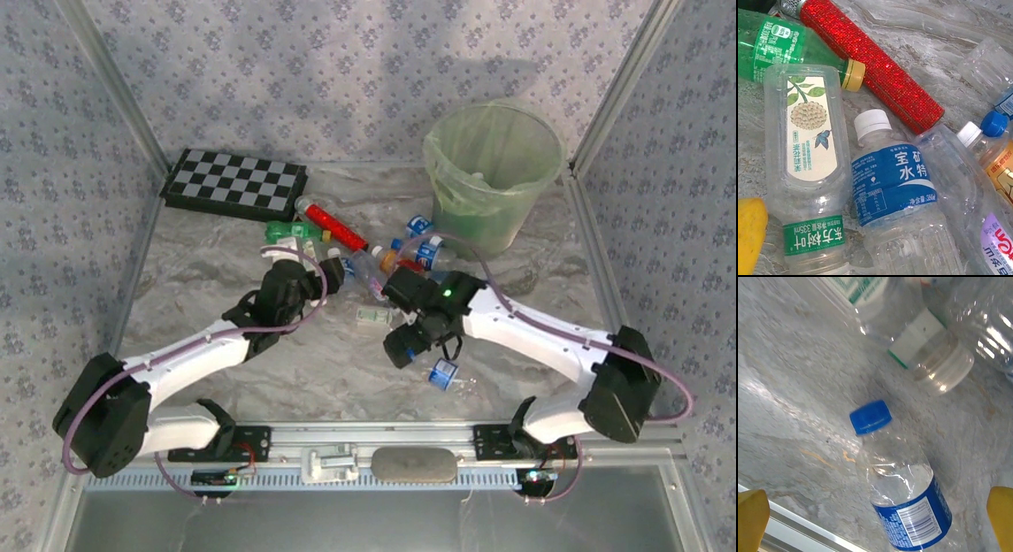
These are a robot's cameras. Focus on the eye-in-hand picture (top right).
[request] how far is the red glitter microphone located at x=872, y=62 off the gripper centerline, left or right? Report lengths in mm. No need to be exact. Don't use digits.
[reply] Left by twenty-eight millimetres
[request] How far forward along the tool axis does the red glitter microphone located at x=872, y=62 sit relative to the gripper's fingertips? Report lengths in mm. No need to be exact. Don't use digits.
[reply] Two hundred one millimetres
